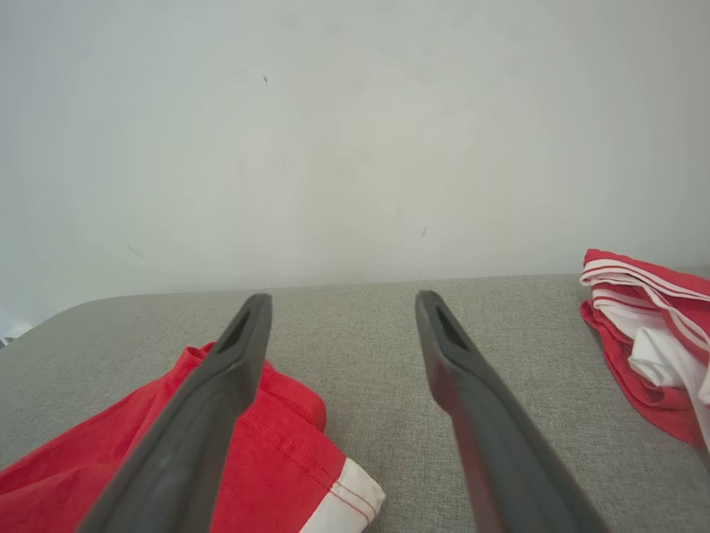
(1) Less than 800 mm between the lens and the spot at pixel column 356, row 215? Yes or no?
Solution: yes
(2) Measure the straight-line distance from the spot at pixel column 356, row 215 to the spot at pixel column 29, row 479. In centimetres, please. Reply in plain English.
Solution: The real-world distance between the spot at pixel column 356, row 215 and the spot at pixel column 29, row 479 is approximately 42.0 cm.
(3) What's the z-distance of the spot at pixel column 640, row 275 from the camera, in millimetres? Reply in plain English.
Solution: Measured from the camera, the spot at pixel column 640, row 275 is 245 mm away.
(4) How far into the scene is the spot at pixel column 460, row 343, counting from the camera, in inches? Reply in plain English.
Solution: From the lens, the spot at pixel column 460, row 343 is about 3.4 in away.
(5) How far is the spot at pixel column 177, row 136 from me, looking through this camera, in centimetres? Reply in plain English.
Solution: Measured from the camera, the spot at pixel column 177, row 136 is 53.4 cm away.
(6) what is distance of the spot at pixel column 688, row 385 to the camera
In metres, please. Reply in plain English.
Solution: The spot at pixel column 688, row 385 lies at roughly 0.173 m from the camera.
